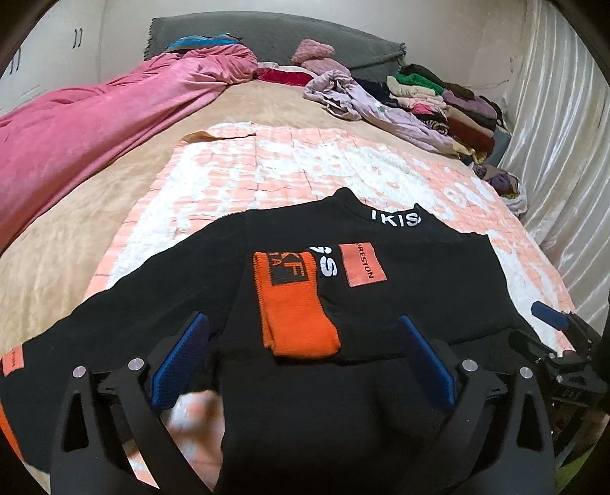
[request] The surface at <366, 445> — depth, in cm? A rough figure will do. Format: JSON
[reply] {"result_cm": 11}
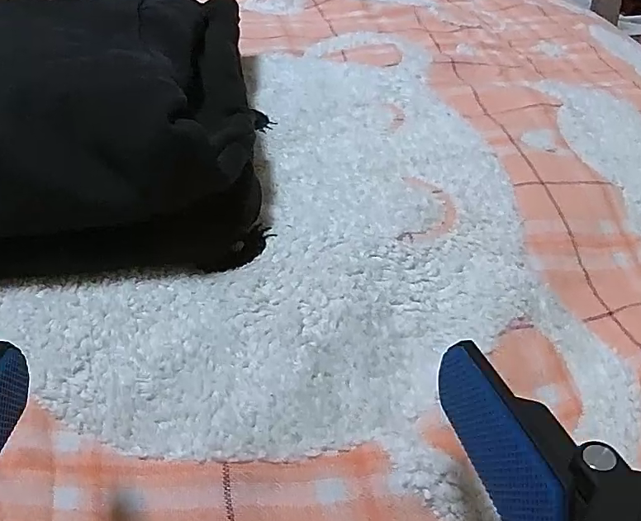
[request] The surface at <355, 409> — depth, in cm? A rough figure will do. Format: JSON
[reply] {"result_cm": 16}
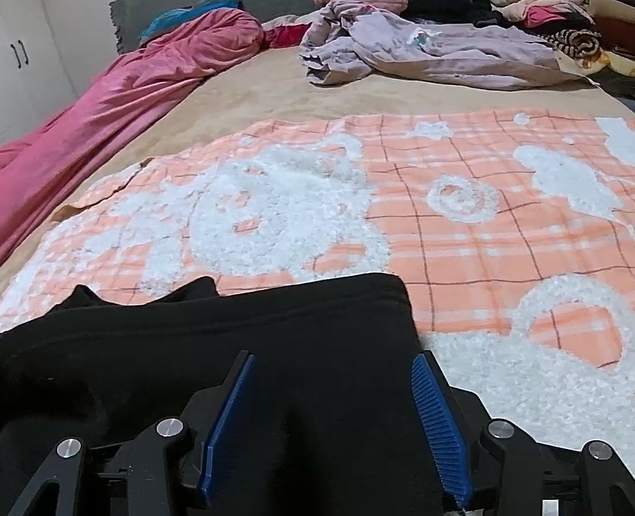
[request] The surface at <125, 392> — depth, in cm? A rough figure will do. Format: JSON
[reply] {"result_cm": 17}
